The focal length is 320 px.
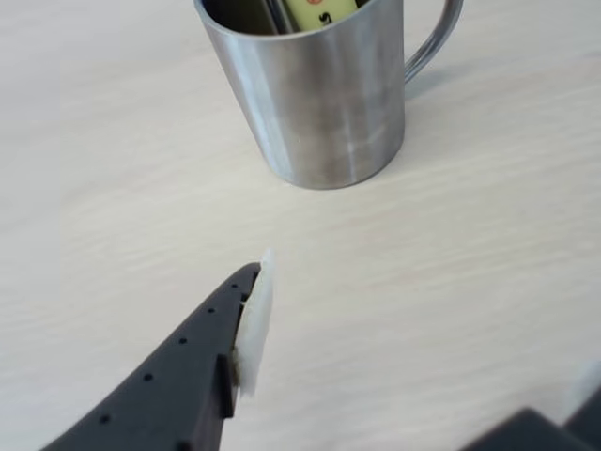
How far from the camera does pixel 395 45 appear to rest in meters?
0.159

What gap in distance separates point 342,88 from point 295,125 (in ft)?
0.096

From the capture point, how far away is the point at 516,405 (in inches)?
5.99

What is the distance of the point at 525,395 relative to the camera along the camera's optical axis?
153 millimetres

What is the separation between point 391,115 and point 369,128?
0.017 metres

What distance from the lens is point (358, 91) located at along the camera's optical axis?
0.530ft

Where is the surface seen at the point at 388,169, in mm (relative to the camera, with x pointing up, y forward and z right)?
(49, 208, 73)

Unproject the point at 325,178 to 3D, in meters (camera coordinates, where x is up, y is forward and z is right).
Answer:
(0.043, 0.203, 0.032)

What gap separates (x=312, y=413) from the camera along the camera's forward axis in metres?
0.164

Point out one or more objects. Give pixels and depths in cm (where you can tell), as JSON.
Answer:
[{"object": "cup", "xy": [319, 103], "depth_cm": 16.2}, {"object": "yellow pen", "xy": [319, 11]}]

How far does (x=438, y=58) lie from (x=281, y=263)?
0.186 meters

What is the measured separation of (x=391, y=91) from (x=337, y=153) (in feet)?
0.135

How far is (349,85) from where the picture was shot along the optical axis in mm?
158

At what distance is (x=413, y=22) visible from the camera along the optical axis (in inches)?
9.52

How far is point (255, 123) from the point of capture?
0.614ft
